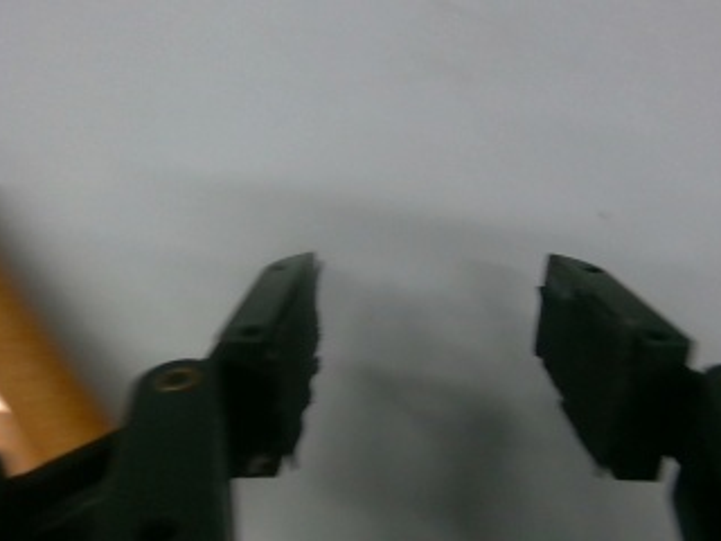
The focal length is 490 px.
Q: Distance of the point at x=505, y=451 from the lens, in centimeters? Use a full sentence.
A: From the lens, the point at x=505, y=451 is about 11.4 cm away.
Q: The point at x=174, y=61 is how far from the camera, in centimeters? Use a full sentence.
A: In this image, the depth of the point at x=174, y=61 is roughly 17.2 cm.
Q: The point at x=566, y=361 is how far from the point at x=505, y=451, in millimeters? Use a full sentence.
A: The point at x=505, y=451 and the point at x=566, y=361 sit about 39 mm from each other.
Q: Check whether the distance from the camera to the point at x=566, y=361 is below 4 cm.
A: no
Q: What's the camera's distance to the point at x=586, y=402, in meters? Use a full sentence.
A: The camera sees the point at x=586, y=402 at a depth of 0.078 m.
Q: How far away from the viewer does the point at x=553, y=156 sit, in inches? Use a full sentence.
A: The point at x=553, y=156 has a depth from the camera of 5.9 in.
